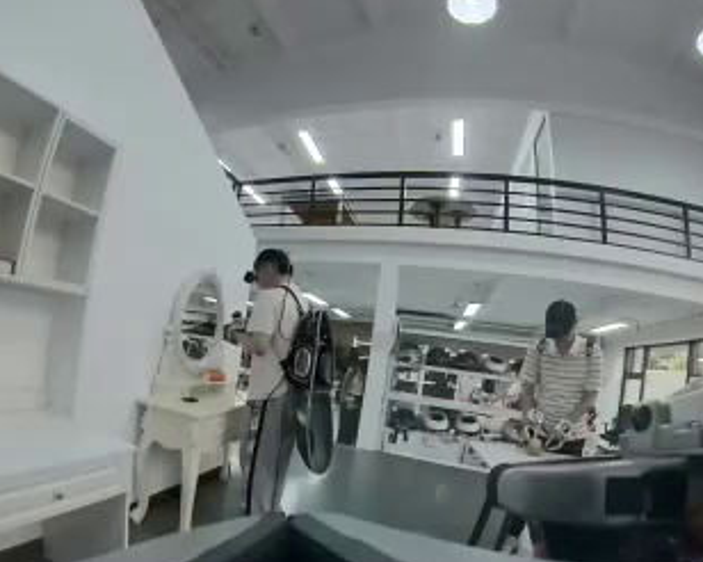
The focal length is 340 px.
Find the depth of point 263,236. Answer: about 4.56 meters
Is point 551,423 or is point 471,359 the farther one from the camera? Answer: point 471,359
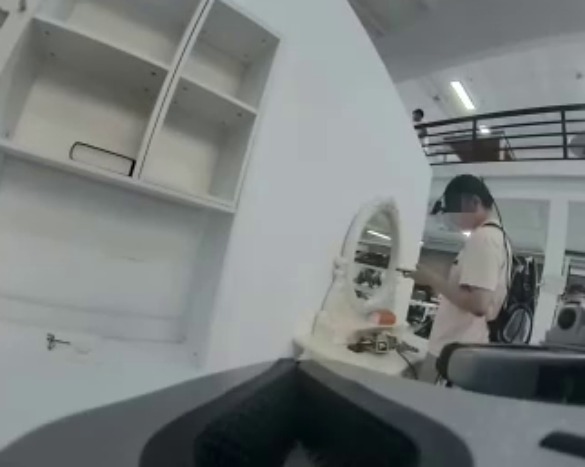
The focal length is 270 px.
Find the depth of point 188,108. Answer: about 0.86 meters
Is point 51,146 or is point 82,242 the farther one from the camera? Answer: point 82,242
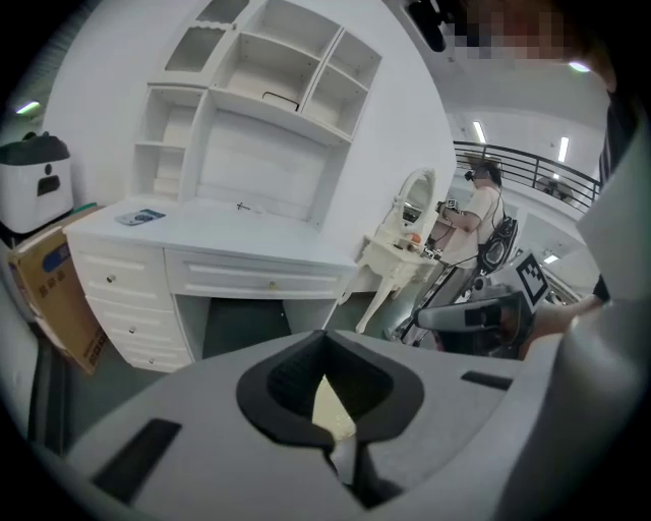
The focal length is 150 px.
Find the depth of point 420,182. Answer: about 1.27 meters
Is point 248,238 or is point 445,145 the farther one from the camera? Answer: point 445,145
